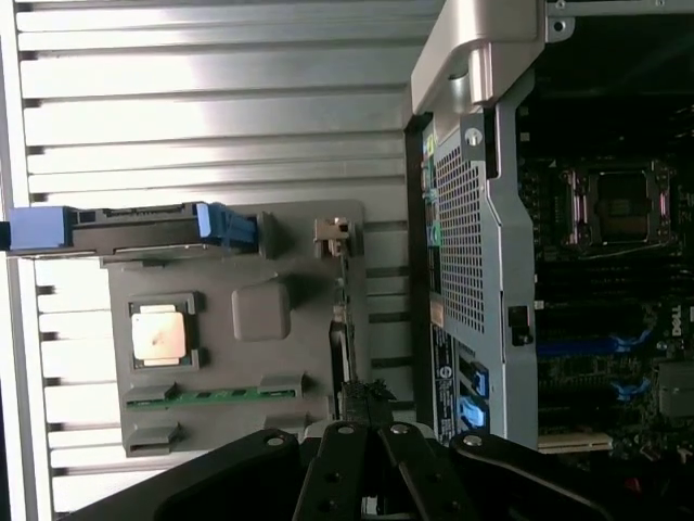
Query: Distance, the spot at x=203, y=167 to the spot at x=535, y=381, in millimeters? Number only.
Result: 302
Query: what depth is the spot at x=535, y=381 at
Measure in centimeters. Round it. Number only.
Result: 21
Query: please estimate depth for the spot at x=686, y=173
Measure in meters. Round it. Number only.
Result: 0.36
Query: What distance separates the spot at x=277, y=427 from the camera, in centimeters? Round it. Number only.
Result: 35
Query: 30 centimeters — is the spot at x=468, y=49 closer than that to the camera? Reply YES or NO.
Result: YES
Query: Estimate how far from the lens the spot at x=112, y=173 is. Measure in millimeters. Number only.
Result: 363
